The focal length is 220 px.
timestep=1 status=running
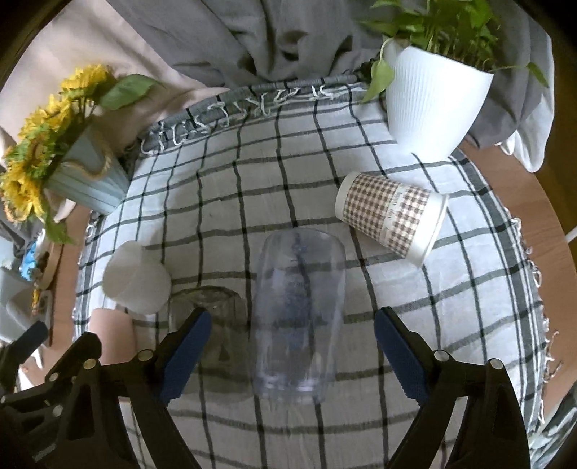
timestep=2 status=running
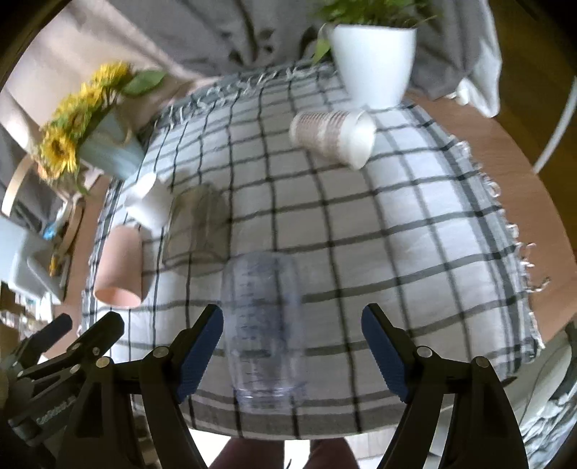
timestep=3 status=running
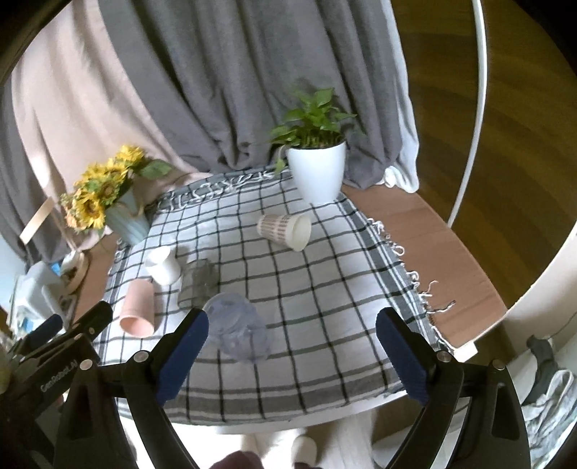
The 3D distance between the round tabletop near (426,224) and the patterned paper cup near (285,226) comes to 13.1 inches.
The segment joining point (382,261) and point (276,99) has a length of 20.2 inches.
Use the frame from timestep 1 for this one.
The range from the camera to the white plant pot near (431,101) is 6.5 inches.
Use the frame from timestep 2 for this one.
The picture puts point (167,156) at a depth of 15.0 inches.
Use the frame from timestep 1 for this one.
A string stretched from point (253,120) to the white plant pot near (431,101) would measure 10.9 inches.
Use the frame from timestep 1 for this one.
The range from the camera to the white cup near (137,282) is 6.7 inches.
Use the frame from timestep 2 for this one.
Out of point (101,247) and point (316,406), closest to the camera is point (316,406).
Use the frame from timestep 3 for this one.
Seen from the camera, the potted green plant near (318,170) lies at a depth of 18.3 inches.
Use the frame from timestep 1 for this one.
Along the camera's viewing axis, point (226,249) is 9.4 inches out.
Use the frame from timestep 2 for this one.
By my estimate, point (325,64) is 14.1 inches from the camera.
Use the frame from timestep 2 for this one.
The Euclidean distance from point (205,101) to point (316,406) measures 22.8 inches.
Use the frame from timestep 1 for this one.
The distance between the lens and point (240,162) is 11.5 inches.
